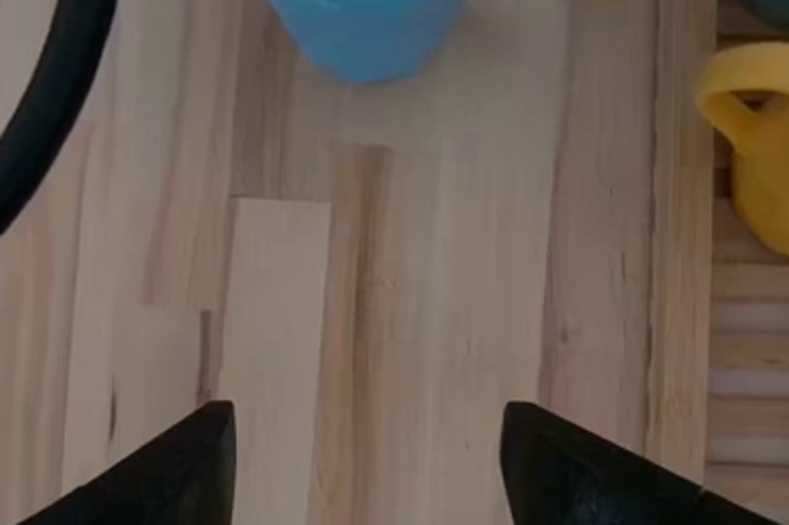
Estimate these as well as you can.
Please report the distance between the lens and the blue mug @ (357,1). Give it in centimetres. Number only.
20.4

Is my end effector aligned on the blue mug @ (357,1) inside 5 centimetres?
No.

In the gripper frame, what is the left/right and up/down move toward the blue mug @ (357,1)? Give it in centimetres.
0.1 to the right; 7.3 up

